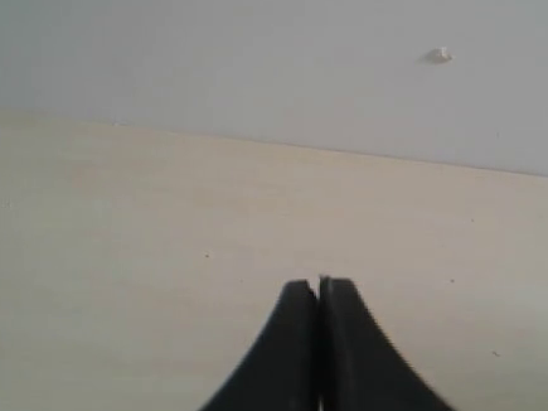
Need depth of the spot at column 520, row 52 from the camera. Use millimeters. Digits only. 603
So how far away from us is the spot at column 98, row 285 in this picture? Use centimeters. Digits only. 46.1
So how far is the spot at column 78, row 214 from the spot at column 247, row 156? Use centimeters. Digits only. 19.5
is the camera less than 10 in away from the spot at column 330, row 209 No.
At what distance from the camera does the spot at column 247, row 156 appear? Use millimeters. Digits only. 664
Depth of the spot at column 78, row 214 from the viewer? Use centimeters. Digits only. 53.7
